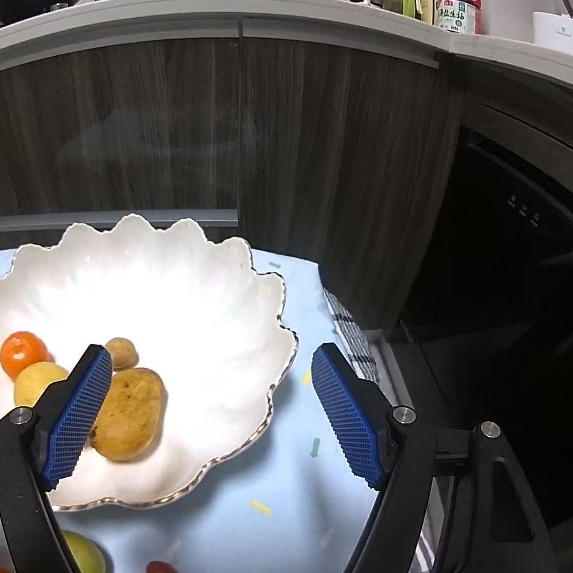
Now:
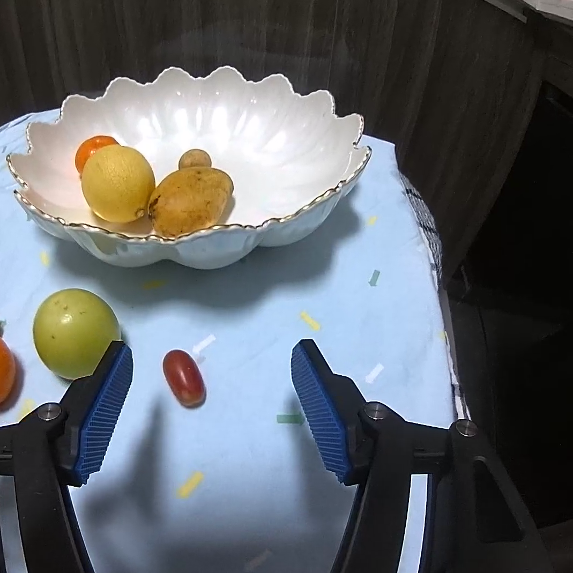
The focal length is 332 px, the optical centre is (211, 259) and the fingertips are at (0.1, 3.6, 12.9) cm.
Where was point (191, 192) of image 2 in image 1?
[125, 420]
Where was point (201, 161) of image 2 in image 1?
[126, 356]
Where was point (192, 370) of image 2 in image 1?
[171, 572]
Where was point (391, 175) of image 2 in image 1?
[318, 309]
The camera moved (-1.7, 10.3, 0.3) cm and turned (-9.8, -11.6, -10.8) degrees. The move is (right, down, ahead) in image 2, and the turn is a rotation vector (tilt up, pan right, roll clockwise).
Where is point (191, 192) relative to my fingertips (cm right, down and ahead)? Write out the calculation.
Same point in image 1: (125, 420)
Lens distortion: too large to triangulate
Depth by eye: about 21.0 cm
Right of the camera = (x - centre x) * depth / focal length = (191 - 211) * 21.0 / 332 = -1.3 cm
Down from the camera = (y - centre y) * depth / focal length = (192 - 259) * 21.0 / 332 = -4.2 cm
Offset = (right, down, depth) - fingertips = (-1.3, -4.2, 21.0) - (0.1, 3.6, 12.9) = (-1.4, -7.8, 8.1) cm
Is that point where the fingertips would close? no
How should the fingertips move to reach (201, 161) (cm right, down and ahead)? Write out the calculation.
Same point in image 1: (126, 356)
Lens distortion: small
Corrected for the turn = (126, 356) rotated by (9.8, 11.6, 10.8) degrees = (186, 284)
Parallax in y = 284 - 161 = 123 px
Pixels from centre = 284 - 259 = 25 px
Depth = (focal length * move down - pixels from centre * move ahead) / parallax = (332 * 10.3 - 25 * 0.3) / 123 = (3419.6 - 7.5) / 123 = 3412.1 / 123 = 27.7 cm
Right of the camera: about -0.8 cm
Down from the camera: about -8.5 cm
Offset = (right, down, depth) - fingertips = (-0.8, -8.5, 27.7) - (0.1, 3.6, 12.9) = (-0.9, -12.1, 14.8) cm
Is that point where the fingertips would close? no
